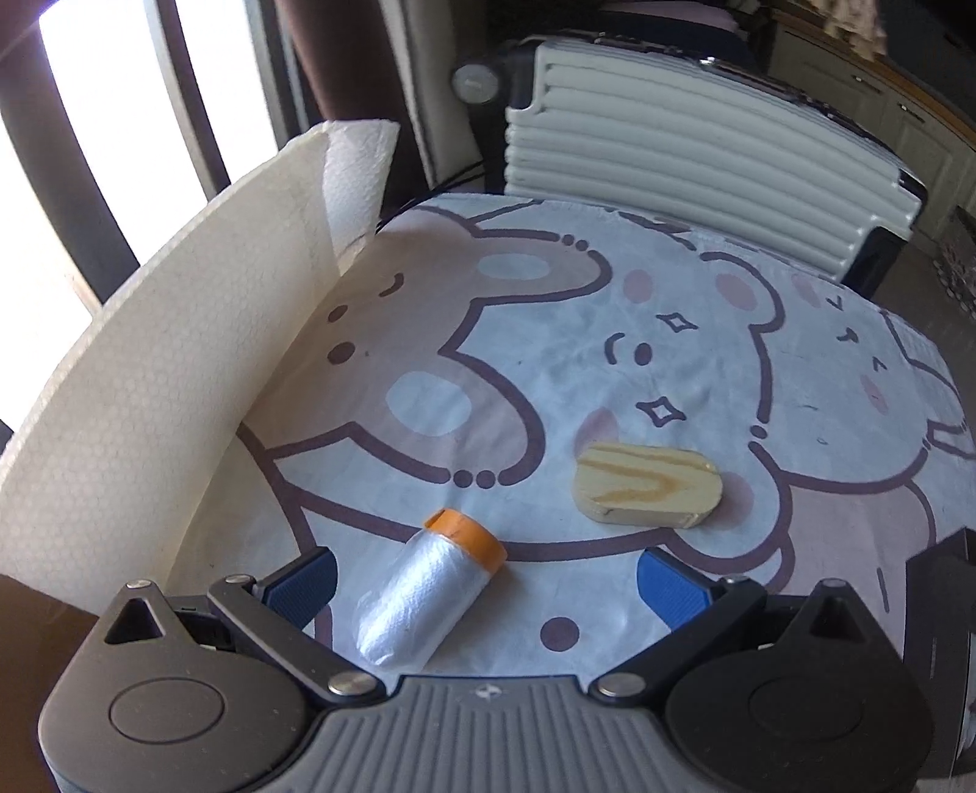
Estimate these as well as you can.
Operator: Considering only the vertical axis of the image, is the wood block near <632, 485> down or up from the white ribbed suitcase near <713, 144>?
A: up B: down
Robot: B
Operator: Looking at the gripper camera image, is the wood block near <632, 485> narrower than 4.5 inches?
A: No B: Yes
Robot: B
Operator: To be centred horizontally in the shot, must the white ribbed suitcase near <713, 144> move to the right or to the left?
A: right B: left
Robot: B
